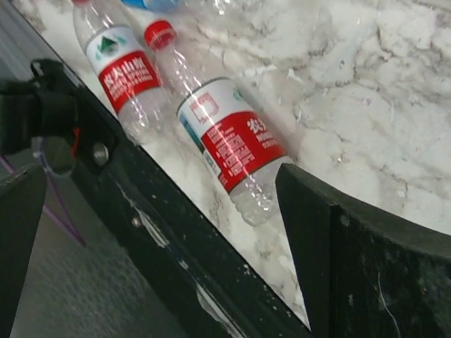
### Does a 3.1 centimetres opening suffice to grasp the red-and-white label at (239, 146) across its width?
nope

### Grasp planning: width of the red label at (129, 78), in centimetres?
About 5.7 centimetres across.

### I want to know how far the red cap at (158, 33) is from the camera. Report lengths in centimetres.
It's 40.8 centimetres away.

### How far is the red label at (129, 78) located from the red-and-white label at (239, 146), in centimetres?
Approximately 14.7 centimetres.

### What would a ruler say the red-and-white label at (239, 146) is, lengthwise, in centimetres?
Looks like 8.7 centimetres.

